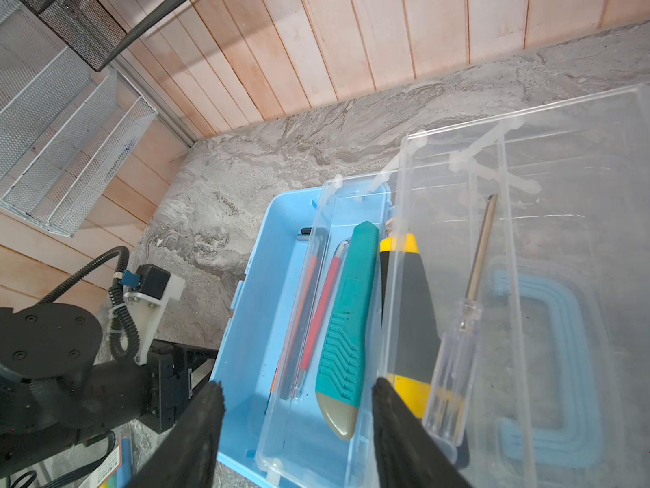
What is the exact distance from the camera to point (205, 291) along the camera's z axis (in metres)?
0.432

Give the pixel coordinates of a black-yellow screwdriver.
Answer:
(410, 321)

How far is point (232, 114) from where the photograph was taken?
665 mm

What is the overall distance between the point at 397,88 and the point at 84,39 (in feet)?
1.879

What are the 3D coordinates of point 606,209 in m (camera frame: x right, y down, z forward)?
(0.239, -0.028, 0.266)

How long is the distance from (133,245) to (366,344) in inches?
28.34

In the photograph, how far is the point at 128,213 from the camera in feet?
2.168

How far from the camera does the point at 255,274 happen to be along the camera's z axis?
1.040ft

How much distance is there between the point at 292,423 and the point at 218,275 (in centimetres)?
24.5

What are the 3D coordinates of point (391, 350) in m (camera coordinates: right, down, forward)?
(0.037, 0.059, 0.167)

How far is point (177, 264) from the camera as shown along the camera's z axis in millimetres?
500

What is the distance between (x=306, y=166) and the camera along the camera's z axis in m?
0.470

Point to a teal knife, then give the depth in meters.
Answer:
[346,316], 0.218 meters

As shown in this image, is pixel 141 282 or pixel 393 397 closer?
pixel 393 397

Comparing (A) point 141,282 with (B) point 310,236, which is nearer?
(A) point 141,282

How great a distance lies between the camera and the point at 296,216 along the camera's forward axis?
1.221 ft

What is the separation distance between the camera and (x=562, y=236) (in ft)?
0.884

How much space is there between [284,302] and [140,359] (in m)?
0.168

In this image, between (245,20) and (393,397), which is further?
(245,20)

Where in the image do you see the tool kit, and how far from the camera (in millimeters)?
[271, 261], 344 millimeters
